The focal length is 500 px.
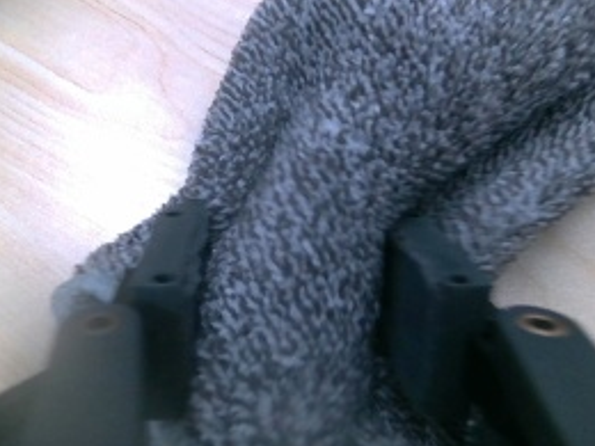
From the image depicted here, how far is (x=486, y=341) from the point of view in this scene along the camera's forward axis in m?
0.07

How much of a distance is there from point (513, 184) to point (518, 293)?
0.02m

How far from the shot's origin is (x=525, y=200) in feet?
0.31

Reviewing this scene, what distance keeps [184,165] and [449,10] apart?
0.239 ft

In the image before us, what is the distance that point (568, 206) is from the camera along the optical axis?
0.321 ft

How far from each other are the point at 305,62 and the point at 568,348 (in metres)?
0.07

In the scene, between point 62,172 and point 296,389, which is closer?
point 296,389

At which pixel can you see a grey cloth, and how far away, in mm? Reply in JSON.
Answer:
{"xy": [449, 88], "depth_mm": 89}

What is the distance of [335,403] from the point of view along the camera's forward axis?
0.261 ft

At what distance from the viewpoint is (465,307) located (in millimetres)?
74

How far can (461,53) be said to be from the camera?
8.8 cm

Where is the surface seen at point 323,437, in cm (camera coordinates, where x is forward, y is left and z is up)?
(7.8, -0.4, -3.3)

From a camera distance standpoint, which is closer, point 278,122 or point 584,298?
point 278,122

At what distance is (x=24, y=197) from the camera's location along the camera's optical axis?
4.87 inches

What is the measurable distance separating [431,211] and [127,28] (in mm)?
113

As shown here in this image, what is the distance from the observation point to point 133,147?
5.18 inches

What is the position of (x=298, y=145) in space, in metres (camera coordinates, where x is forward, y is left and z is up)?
(0.091, 0.000, 0.014)

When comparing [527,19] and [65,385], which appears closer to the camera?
[65,385]
